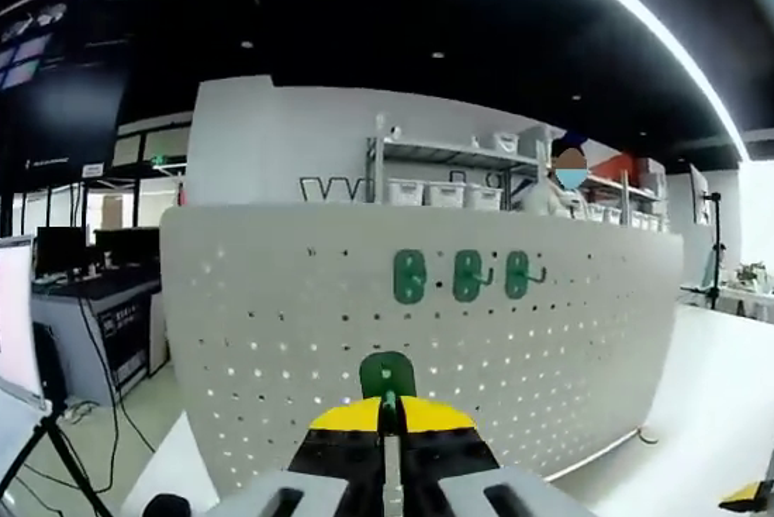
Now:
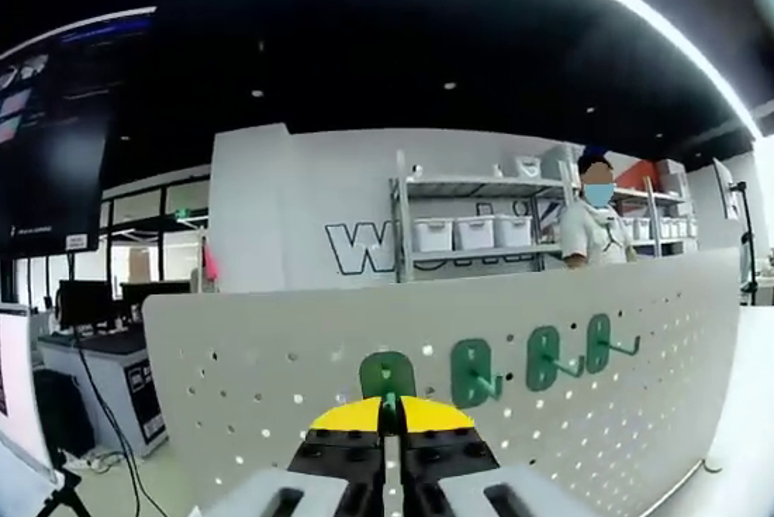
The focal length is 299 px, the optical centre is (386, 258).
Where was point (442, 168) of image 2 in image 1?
[421, 133]
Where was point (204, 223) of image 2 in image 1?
[182, 170]
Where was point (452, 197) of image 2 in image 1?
[427, 162]
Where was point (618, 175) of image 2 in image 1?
[595, 164]
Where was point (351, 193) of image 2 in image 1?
[328, 148]
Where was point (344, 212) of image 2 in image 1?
[319, 166]
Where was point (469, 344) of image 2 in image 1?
[409, 252]
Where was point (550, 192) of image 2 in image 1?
[525, 169]
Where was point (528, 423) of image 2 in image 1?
[455, 327]
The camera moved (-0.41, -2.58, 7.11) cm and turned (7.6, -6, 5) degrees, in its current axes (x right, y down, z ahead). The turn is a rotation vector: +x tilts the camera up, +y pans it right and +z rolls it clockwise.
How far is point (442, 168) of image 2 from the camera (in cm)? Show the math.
Match in image 1: (421, 133)
Lens distortion: too large to triangulate
Depth ≈ 280.5 cm
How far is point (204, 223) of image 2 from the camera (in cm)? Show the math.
Match in image 1: (182, 170)
Lens distortion: too large to triangulate
Depth ≈ 307.3 cm
